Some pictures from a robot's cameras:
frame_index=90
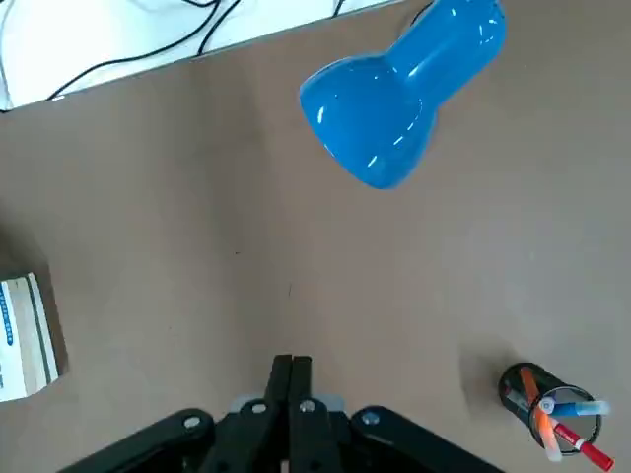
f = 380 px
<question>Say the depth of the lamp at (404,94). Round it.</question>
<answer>The camera's distance to the lamp at (404,94) comes out to 26cm.</answer>
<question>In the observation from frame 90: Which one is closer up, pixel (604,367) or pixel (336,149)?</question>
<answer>Comparing pixel (604,367) with pixel (336,149), the nearer to the camera is pixel (336,149).</answer>
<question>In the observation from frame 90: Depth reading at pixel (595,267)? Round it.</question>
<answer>The depth of pixel (595,267) is 56cm.</answer>
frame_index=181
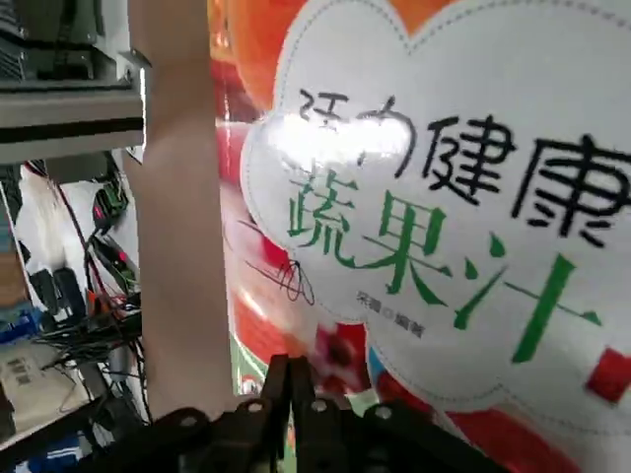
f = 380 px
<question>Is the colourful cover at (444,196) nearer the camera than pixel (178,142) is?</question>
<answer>yes</answer>
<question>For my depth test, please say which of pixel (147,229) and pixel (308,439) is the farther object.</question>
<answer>Of the pair pixel (147,229) and pixel (308,439), the one farther out is pixel (147,229).</answer>
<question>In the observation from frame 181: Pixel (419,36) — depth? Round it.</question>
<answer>The z-distance from the camera to pixel (419,36) is 9cm.</answer>
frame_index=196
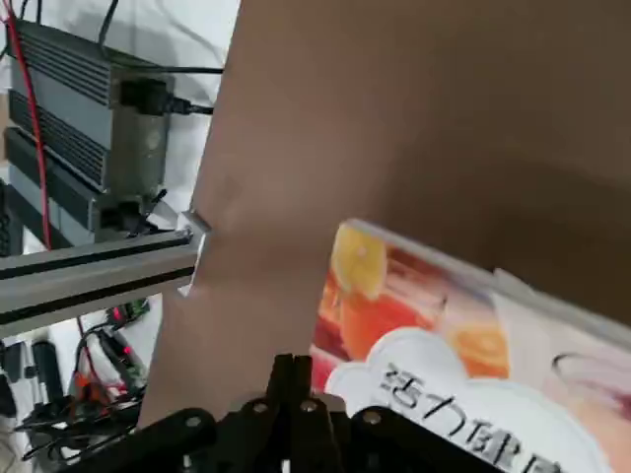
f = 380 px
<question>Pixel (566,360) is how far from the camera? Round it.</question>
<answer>Measured from the camera, pixel (566,360) is 14cm away.</answer>
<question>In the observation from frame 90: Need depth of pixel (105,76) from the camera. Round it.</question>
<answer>The camera sees pixel (105,76) at a depth of 58cm.</answer>
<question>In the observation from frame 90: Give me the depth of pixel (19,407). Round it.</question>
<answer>Along the camera's viewing axis, pixel (19,407) is 59cm out.</answer>
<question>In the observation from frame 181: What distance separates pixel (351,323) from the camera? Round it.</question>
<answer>Judging by eye, pixel (351,323) is 13cm from the camera.</answer>
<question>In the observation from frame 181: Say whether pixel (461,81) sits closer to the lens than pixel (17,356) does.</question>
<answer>yes</answer>
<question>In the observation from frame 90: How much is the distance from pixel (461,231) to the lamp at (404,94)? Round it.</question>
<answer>Pixel (461,231) and the lamp at (404,94) are 36cm apart.</answer>
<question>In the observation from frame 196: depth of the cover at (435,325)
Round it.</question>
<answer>In camera coordinates, the cover at (435,325) has a depth of 16cm.</answer>
